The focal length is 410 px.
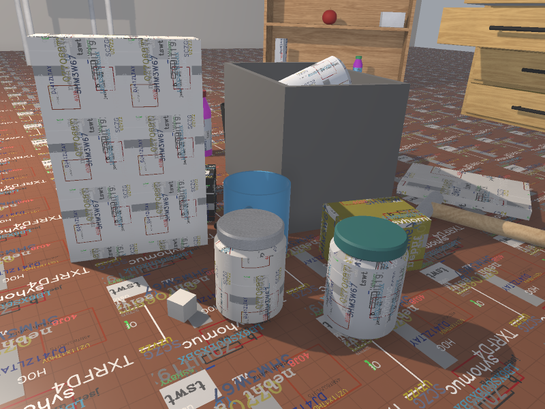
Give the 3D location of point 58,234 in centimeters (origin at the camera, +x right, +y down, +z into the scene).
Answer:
(-31.5, 4.5, 60.7)

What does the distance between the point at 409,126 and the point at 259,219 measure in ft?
3.340

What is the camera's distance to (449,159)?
101.2 centimetres

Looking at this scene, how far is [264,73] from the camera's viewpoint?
2.682ft

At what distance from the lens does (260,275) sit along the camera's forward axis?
1.362ft

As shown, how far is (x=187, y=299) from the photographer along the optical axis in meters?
0.445

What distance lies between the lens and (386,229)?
0.419 m

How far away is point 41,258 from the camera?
1.798ft

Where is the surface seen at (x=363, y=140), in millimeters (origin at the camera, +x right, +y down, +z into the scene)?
(136, -95, 616)

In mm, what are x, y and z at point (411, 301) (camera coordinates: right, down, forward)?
(166, 116, 491)

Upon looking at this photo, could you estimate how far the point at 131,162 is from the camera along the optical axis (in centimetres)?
51.3

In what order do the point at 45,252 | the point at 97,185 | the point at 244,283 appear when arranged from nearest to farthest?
the point at 244,283 < the point at 97,185 < the point at 45,252

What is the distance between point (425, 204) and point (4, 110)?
1313mm

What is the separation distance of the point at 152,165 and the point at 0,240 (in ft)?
0.862

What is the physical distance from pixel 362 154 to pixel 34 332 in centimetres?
47.9

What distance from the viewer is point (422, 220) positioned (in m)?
0.522

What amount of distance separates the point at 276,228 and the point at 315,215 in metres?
0.227

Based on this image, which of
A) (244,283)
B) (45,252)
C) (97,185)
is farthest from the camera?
(45,252)

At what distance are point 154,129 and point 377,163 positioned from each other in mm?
339

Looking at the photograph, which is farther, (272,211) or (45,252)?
(45,252)

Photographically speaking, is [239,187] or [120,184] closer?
[120,184]

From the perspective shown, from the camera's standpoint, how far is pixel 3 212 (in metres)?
0.668

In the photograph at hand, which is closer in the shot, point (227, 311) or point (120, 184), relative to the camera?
point (227, 311)
